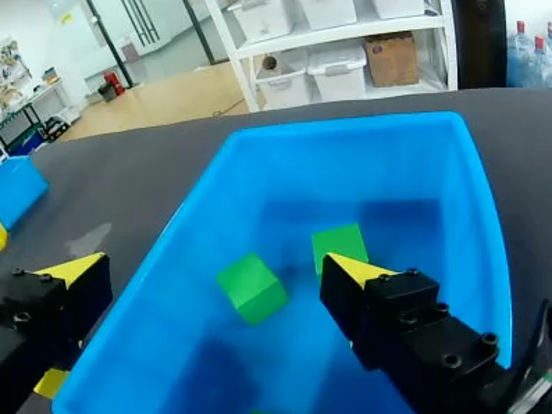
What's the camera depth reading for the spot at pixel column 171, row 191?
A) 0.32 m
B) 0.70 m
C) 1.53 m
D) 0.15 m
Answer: A)
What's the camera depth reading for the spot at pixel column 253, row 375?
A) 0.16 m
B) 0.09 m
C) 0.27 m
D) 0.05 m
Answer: A)
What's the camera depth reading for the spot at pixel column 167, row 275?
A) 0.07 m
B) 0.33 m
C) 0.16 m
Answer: C)
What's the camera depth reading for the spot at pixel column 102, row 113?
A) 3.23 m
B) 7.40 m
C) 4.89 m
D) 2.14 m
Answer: A)
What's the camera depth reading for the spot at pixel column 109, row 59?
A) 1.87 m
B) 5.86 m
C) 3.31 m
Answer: C)
